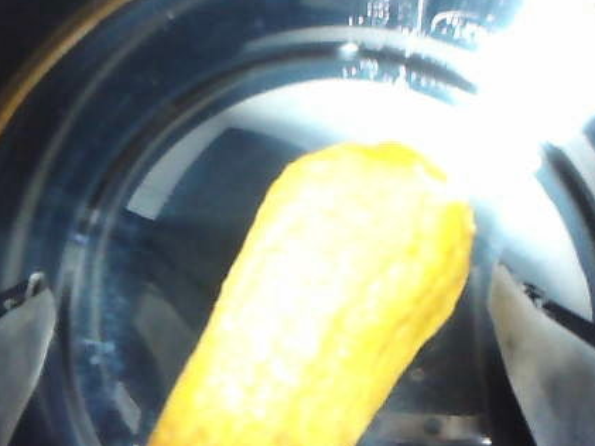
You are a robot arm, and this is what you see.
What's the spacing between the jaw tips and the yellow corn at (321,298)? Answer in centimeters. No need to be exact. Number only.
4
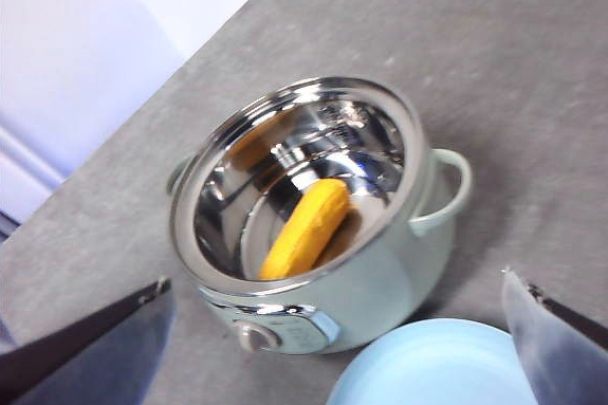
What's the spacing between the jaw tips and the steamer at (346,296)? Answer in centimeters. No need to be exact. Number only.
23
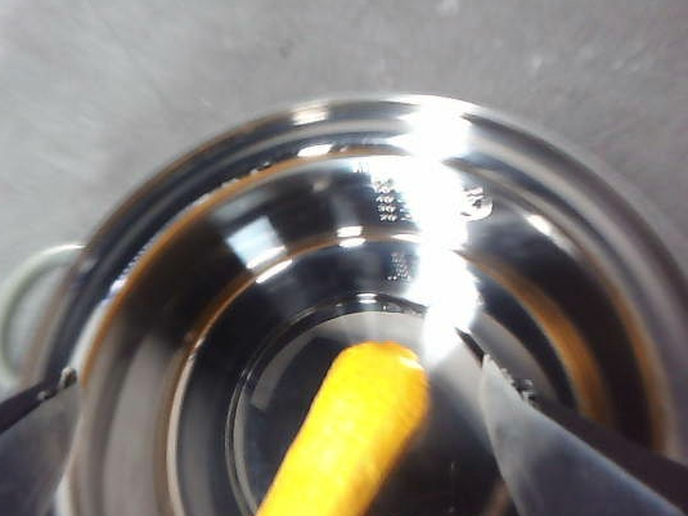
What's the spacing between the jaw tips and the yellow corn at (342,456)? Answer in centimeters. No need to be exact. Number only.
10
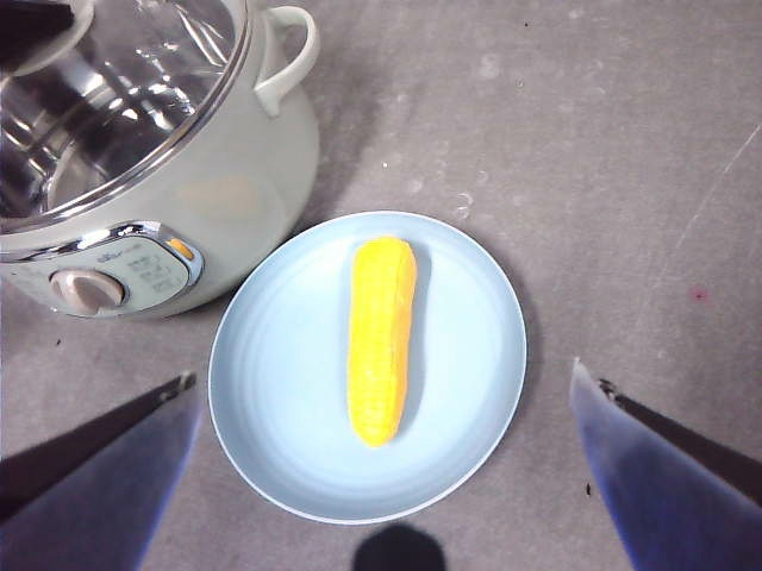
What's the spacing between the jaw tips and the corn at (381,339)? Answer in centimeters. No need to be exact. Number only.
18
